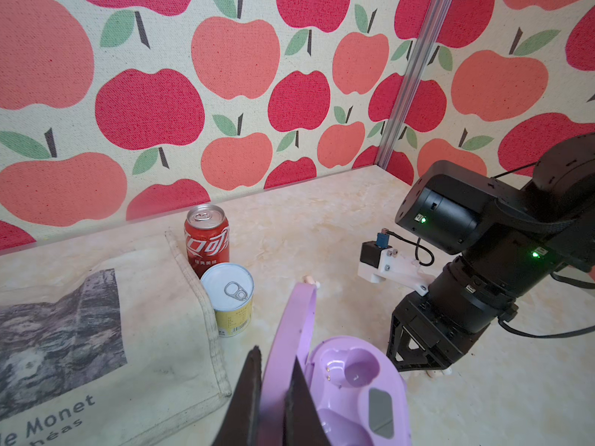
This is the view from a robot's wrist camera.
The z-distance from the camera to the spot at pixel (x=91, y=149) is 15.8 in.
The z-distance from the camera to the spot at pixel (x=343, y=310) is 16.3 in.
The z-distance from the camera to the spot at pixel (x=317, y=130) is 27.3 in.
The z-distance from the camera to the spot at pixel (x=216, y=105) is 19.6 in.
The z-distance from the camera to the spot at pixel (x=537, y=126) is 23.7 in.
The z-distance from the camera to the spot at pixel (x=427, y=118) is 30.7 in.
